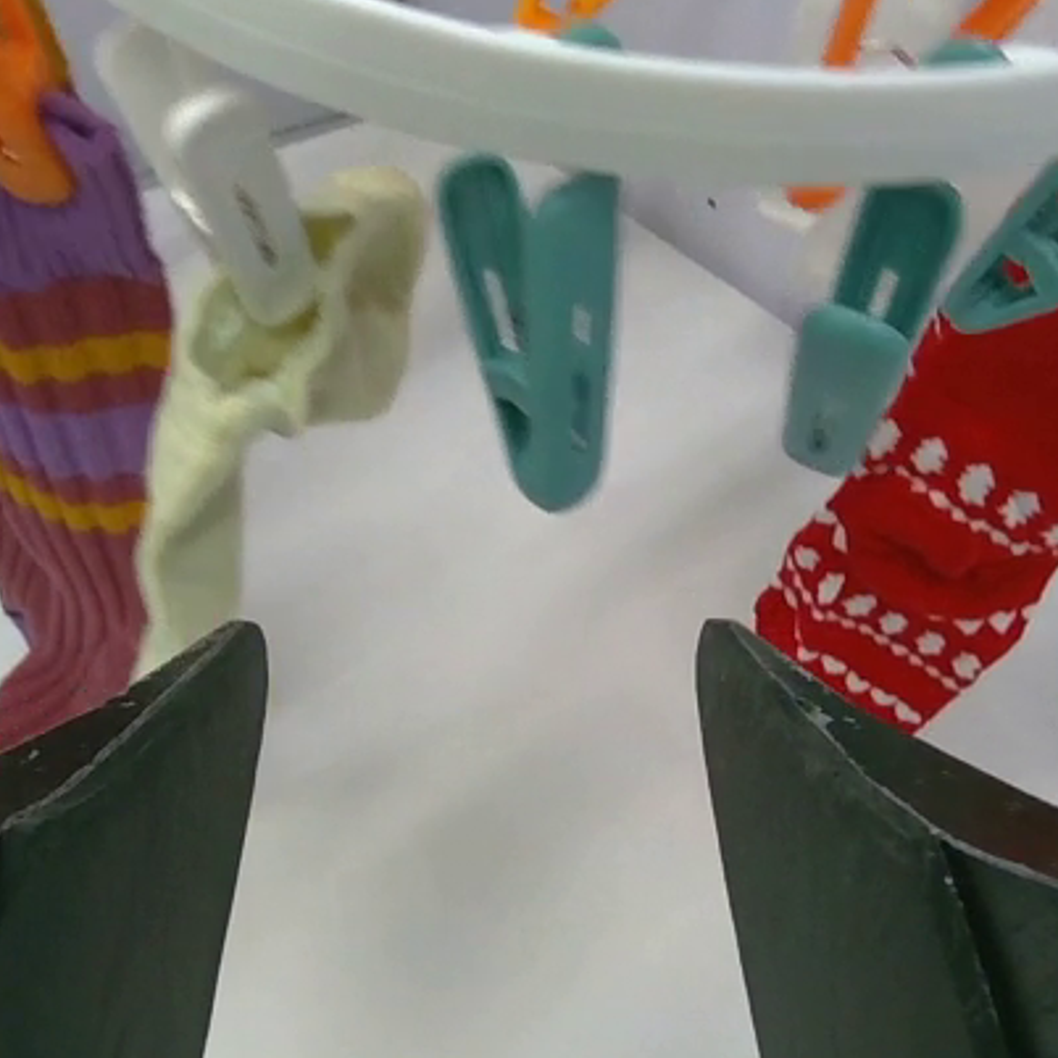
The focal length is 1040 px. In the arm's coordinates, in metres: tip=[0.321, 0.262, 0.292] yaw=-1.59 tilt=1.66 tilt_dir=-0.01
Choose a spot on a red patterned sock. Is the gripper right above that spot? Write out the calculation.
Red patterned sock: pixel (1030, 438)
Where the gripper would land: below the picture
Offset right in the picture ~ 0.159 m
Offset up in the picture ~ 0.127 m
Picture right, in the arm's axes = (cos(yaw), sin(yaw)) = (cos(-1.59), sin(-1.59)) = (-0.019, -1.000)
Picture up, in the arm's axes = (-sin(yaw), cos(yaw)) = (1.000, -0.019)
Move = offset right * picture right + offset up * picture up = 0.159 * (-0.019, -1.000) + 0.127 * (1.000, -0.019) = (0.124, -0.161) m
Goal = tip + move = (0.321, 0.262) + (0.124, -0.161) = (0.445, 0.101) m
Distance to move = sqrt(0.124**2 + (-0.161)**2) = 0.203 m
Lined up (within 0.02 m)? 0.203 >= 0.02, so no
